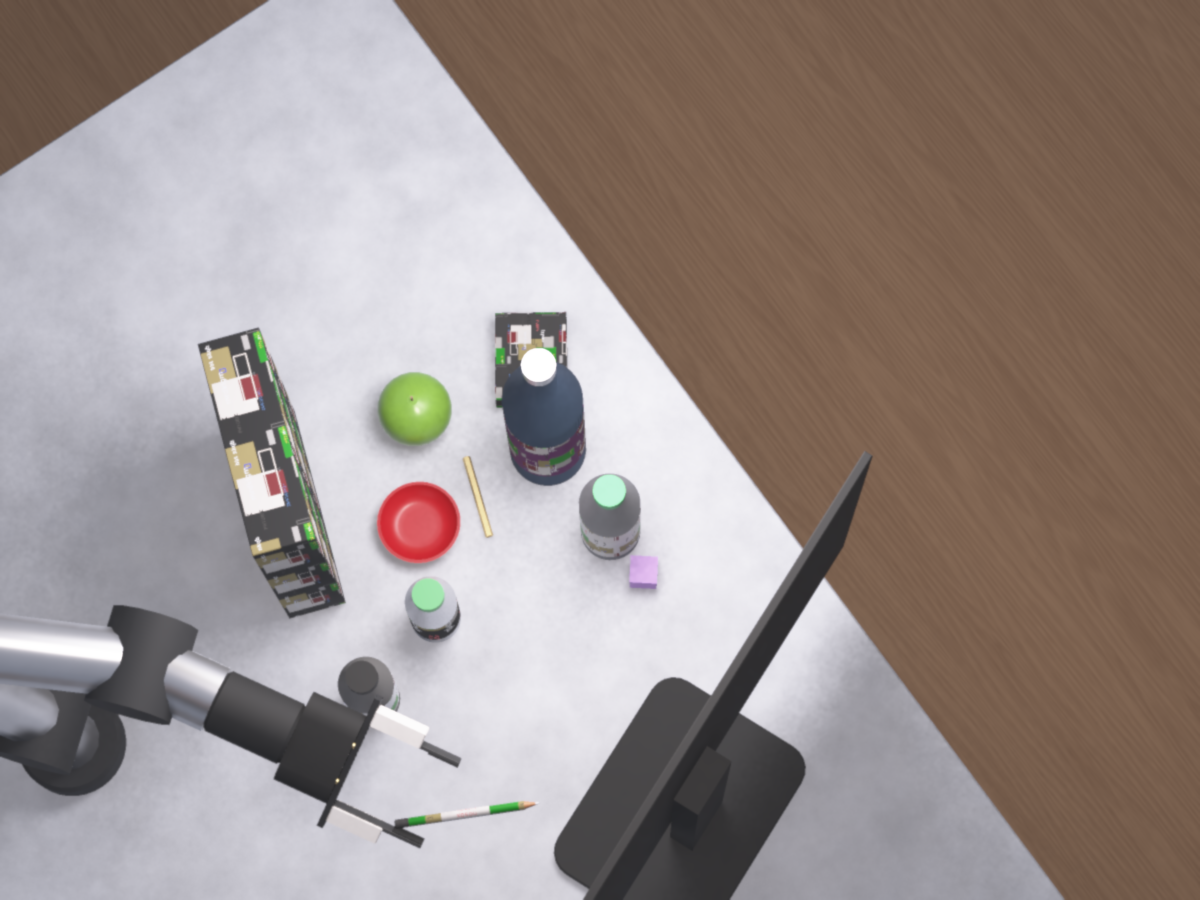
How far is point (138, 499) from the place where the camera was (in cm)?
289.2

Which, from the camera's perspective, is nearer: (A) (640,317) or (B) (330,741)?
(B) (330,741)

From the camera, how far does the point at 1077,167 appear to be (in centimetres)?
381.2

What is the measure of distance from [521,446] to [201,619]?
1.216 feet

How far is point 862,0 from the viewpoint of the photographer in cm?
387.3

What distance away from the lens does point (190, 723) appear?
2479 millimetres

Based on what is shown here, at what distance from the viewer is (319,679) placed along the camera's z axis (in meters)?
2.846

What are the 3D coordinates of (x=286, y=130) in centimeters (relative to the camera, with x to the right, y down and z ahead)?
(-31.9, -32.6, 298.6)

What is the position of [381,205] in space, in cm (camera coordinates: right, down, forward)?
(-22.1, -24.7, 296.5)

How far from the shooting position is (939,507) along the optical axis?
370.2 cm

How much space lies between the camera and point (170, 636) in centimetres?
246.7

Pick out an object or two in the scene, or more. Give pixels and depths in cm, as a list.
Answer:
- pen (463, 814): 249.0 cm
- monitor (691, 798): 253.3 cm

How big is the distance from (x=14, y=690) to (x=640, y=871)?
62.1cm

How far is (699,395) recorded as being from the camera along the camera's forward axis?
374.2 centimetres

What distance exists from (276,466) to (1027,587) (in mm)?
1364

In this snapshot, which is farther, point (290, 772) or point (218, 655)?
point (218, 655)

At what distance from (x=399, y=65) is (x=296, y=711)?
81.2 centimetres

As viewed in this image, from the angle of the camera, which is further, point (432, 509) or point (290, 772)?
point (432, 509)
